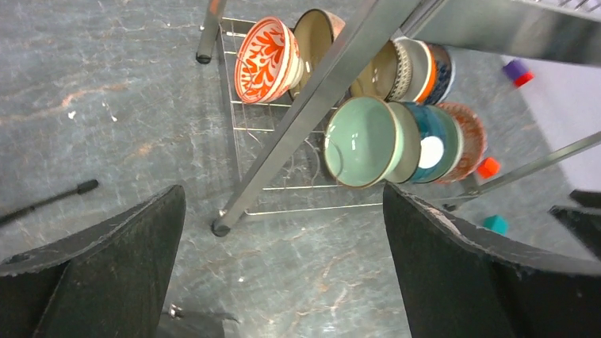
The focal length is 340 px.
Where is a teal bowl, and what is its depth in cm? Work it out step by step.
Location: (361, 149)
Opposite edges: (363, 97), (363, 187)
Span in the image = 187 − 97 = 90 px
Actual span ≈ 11.8 cm
Depth = focal length × actual span ÷ span in the image = 340 × 11.8 ÷ 90 = 44.6 cm
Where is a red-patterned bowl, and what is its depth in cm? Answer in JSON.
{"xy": [473, 133], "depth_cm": 46.2}
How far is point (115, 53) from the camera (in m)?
0.48
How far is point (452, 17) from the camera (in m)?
0.17
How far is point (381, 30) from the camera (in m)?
0.18
